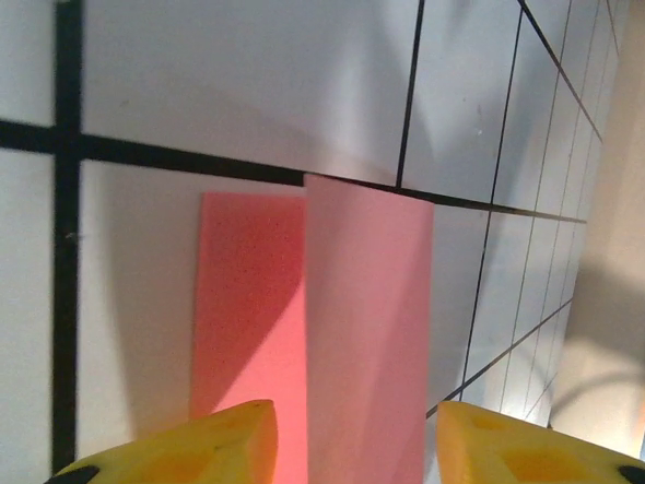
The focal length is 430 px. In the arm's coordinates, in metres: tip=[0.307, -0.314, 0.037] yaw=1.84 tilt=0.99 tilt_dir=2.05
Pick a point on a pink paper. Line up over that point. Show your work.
Pink paper: at (248, 357)
Going straight down, the gripper lands at: (268, 385)
Offset right in the image ≈ -0.005 m
Offset up in the image ≈ 0.010 m
Image right, in the arm's axes = (cos(yaw), sin(yaw)) = (cos(1.84), sin(1.84)) = (-0.266, 0.964)
Image up, in the arm's axes = (-sin(yaw), cos(yaw)) = (-0.964, -0.266)
Move = offset right × image right + offset up × image up = -0.005 × (-0.266, 0.964) + 0.010 × (-0.964, -0.266) = (-0.008, -0.007) m
New position = tip + move = (0.307, -0.314) + (-0.008, -0.007) = (0.299, -0.321) m
Distance to move = √((-0.008)² + (-0.007)²) = 0.011 m
Lined up before moving (within 0.02 m)? 0.011 < 0.02, so yes
